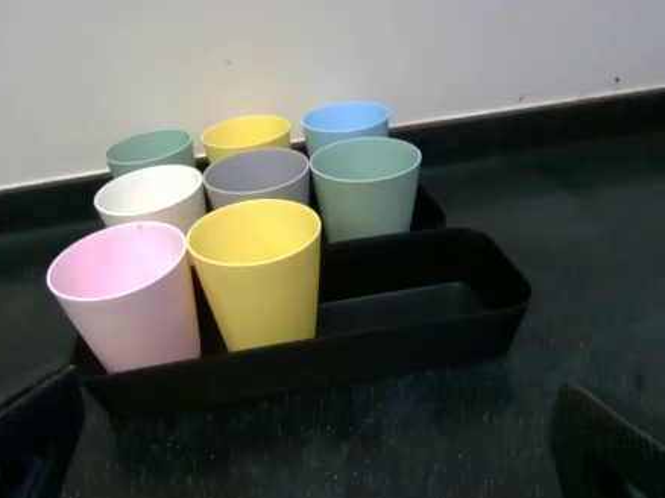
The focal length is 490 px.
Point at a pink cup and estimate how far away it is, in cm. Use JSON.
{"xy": [120, 278], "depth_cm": 30.8}
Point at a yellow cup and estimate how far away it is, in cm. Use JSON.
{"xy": [255, 240], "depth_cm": 31.5}
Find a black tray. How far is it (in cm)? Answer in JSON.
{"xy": [424, 290], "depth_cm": 36.0}
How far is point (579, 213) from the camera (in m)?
0.428
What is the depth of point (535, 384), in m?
0.278
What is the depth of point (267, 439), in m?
0.269
